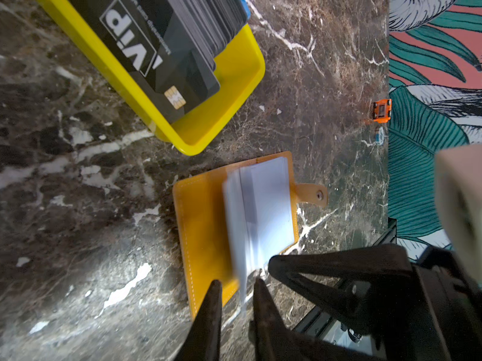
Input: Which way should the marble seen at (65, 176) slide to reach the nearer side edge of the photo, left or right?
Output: left
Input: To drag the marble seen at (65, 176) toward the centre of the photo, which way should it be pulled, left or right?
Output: right
